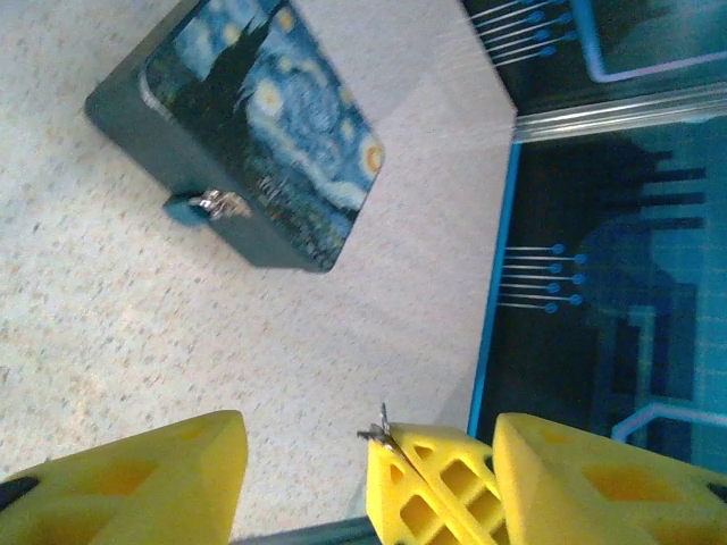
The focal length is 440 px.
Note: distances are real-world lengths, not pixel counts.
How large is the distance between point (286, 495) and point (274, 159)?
0.30 m

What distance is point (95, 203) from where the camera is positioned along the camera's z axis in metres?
0.27

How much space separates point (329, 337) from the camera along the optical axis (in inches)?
17.32

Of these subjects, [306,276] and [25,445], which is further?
[306,276]

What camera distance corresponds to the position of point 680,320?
2.153 feet

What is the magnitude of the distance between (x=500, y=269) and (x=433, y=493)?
0.73 meters

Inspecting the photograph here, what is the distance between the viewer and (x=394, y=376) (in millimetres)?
537

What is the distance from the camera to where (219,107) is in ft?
0.80

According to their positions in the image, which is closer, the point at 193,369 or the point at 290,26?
the point at 290,26

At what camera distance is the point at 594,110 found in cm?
80.5

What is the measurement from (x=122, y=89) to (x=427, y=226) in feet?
1.39

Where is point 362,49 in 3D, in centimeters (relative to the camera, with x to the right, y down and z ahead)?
(-0.1, -23.6, 46.6)

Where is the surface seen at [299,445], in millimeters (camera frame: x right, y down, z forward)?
(-60, 161, 409)

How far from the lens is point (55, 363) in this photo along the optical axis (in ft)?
0.82

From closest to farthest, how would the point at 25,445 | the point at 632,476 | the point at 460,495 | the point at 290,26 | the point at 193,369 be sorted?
the point at 632,476 < the point at 460,495 < the point at 25,445 < the point at 290,26 < the point at 193,369

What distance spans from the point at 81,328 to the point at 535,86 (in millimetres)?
811

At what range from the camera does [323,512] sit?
44.0 cm

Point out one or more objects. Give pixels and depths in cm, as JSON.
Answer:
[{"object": "tiny padlock", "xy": [187, 208], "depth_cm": 28.5}, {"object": "starry-night tin", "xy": [267, 125], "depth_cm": 27.2}, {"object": "key", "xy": [382, 430], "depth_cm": 16.4}]
